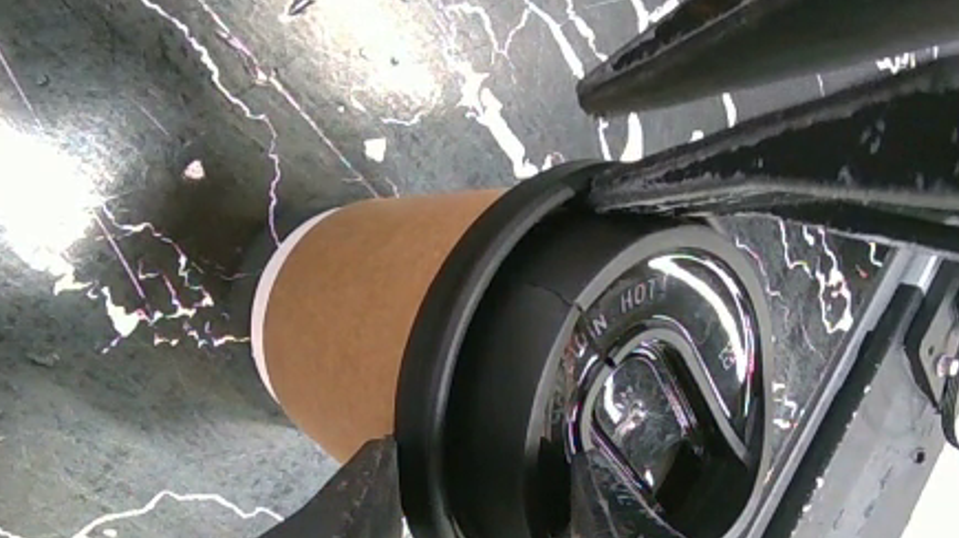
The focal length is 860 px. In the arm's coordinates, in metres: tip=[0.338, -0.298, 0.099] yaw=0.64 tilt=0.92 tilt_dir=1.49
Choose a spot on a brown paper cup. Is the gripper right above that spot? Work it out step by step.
Brown paper cup: pixel (345, 287)
Spot straight below the gripper: (312, 393)
Error right in the picture ≈ -0.003 m
Error up in the picture ≈ 0.027 m
Picture right, in the arm's axes = (cos(yaw), sin(yaw)) = (cos(0.64), sin(0.64)) = (0.802, 0.597)
Picture up, in the arm's axes = (-sin(yaw), cos(yaw)) = (-0.597, 0.802)
Move = error right × picture right + error up × picture up = -0.003 × (0.802, 0.597) + 0.027 × (-0.597, 0.802) = (-0.019, 0.020) m
Target = tip + move = (0.338, -0.298) + (-0.019, 0.020) = (0.319, -0.278) m
Length of the move = √((-0.019)² + 0.020²) = 0.028 m
Lined up (within 0.02 m)? 0.028 ≥ 0.02, so no
